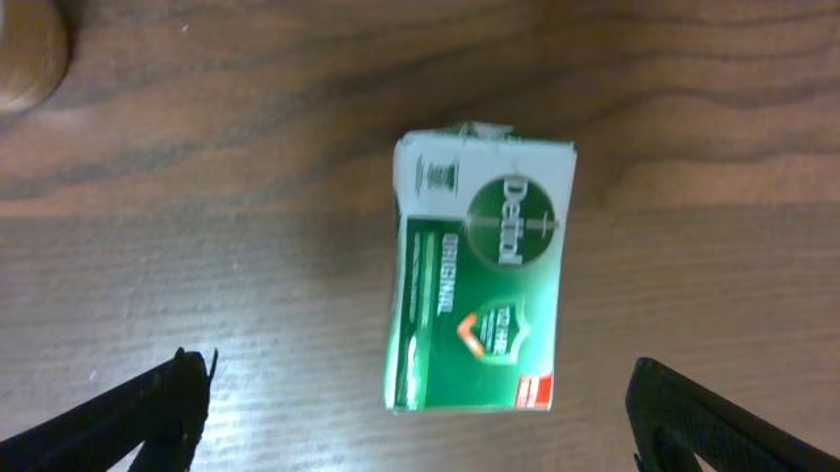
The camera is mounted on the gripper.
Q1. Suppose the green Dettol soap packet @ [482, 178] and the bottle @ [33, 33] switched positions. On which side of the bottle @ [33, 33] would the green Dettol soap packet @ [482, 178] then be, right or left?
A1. left

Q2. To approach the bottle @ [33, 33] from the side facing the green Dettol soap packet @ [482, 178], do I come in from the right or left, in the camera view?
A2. right

